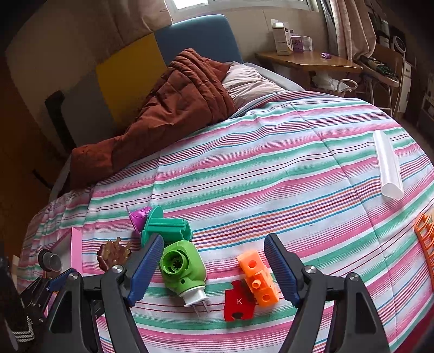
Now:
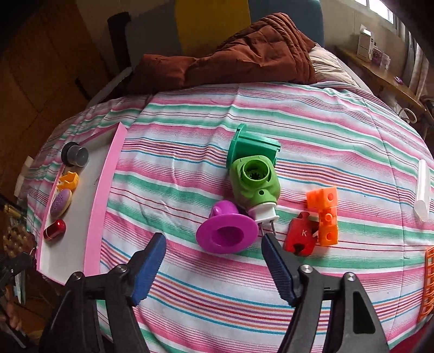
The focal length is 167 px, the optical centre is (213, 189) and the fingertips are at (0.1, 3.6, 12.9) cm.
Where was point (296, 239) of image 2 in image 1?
[232, 309]
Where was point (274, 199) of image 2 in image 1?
[197, 284]
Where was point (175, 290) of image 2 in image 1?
out of view
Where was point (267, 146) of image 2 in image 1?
[175, 229]
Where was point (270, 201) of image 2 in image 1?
[192, 287]
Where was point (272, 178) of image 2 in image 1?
[190, 264]
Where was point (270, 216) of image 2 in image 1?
[197, 298]
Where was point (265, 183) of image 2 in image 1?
[184, 272]
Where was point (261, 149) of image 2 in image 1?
[172, 234]
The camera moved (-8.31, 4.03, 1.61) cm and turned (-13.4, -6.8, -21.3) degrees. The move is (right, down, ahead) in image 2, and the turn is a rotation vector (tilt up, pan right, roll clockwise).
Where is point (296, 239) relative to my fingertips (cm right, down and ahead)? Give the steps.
In image 1: (232, 309)
Lens distortion: too large to triangulate
Depth ~ 14.4 cm
Right of the camera ~ 8.1 cm
Down from the camera ~ 4.9 cm
Offset = (right, down, depth) - fingertips = (8.1, 4.9, 14.4) - (0.1, 3.6, 12.9) = (8.0, 1.3, 1.5) cm
Would closing now pinch that exact spot? no
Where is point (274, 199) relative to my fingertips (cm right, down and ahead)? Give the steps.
In image 1: (197, 284)
Lens distortion: too large to triangulate
Depth ~ 15.4 cm
Right of the camera ~ 5.9 cm
Down from the camera ~ 1.0 cm
Offset = (right, down, depth) - fingertips = (5.9, 1.0, 15.4) - (0.1, 3.6, 12.9) = (5.8, -2.6, 2.5) cm
Would closing now pinch that exact spot? no
